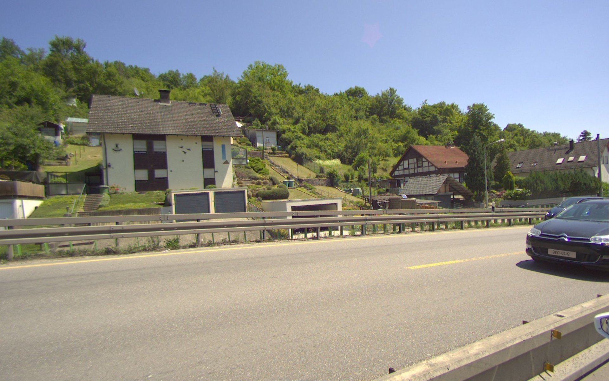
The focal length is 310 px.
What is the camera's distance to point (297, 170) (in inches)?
1904

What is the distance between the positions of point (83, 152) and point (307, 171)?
30071mm

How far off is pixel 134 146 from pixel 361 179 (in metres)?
30.9

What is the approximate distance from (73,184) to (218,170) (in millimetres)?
12823

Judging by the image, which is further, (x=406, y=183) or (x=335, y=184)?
(x=335, y=184)

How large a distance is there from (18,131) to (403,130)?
2782 inches

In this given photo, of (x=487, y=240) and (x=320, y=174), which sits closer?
(x=487, y=240)

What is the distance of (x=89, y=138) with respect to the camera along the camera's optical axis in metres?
46.7

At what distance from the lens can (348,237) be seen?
33.7 feet

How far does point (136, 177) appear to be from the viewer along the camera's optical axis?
30.6 meters

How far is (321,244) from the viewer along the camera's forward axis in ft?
29.5

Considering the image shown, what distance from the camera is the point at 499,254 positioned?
310 inches

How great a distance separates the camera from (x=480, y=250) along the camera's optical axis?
8354 mm

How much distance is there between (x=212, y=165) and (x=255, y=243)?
26653mm

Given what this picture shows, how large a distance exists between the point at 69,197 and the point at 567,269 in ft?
106

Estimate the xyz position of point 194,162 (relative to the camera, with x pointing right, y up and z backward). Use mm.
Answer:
(-11841, 3094, -33066)

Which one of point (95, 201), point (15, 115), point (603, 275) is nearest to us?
point (603, 275)

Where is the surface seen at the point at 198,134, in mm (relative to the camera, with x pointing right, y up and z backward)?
(-11566, 6005, -33239)

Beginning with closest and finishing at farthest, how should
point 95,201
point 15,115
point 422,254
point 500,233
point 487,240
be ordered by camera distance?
point 422,254 < point 487,240 < point 500,233 < point 95,201 < point 15,115

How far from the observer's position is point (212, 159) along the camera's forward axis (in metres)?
33.8

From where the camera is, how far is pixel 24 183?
22.2 m

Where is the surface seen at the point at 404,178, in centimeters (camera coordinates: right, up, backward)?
(1612, 232, -5166)
